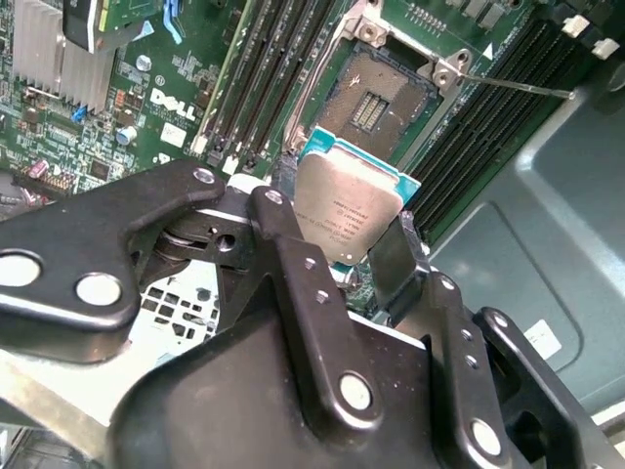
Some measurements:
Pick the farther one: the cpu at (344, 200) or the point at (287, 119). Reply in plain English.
The point at (287, 119).
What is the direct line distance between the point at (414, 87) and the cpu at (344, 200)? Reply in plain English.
roughly 9.8 cm
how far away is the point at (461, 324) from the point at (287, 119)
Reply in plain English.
About 16.2 cm apart.
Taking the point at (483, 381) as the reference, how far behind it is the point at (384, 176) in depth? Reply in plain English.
About 7.0 cm.
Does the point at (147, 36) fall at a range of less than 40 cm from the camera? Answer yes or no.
yes
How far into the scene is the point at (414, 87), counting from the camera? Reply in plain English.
20.9 cm from the camera.
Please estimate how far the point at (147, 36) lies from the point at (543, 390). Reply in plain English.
About 22.6 cm, straight-line.
